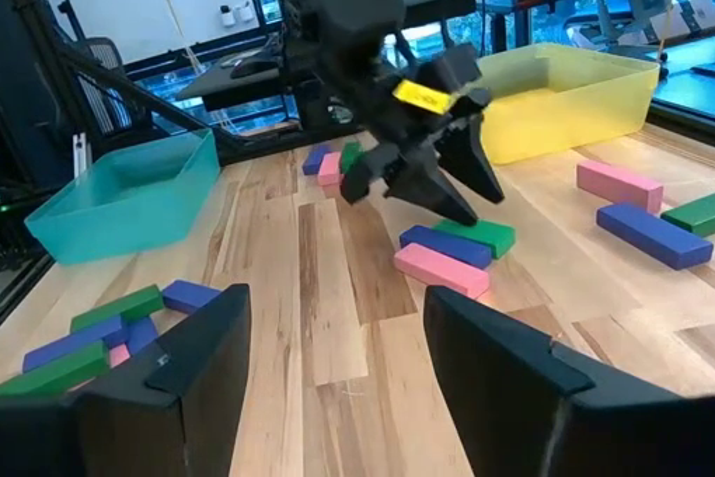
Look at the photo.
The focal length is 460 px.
For alignment with the green block at (712, 212), what lateral step should the arm take? Reply in plain English.

Compared with the fingertips, the green block at (712, 212) sits off to the side by 280 mm to the right.

What is the lateral distance, with direction, from the gripper tips to the blue block at (679, 247)? Reply in plain English.

The TCP must translate sideways to align with the blue block at (679, 247), by 237 mm to the right.

camera to the blue block at (679, 247) distance pls
Reply in plain English.

The blue block at (679, 247) has a depth from the camera of 302 mm.

Tell the distance of the fingers tips to the pink block at (616, 184). Reply in plain English.

The straight-line distance between the gripper tips and the pink block at (616, 184) is 372 mm.

In the direction the gripper is pointing, how far off is the green block at (712, 212)? Reply in plain English.

Along where the gripper points, the separation between its tips and the green block at (712, 212) is 212 mm.

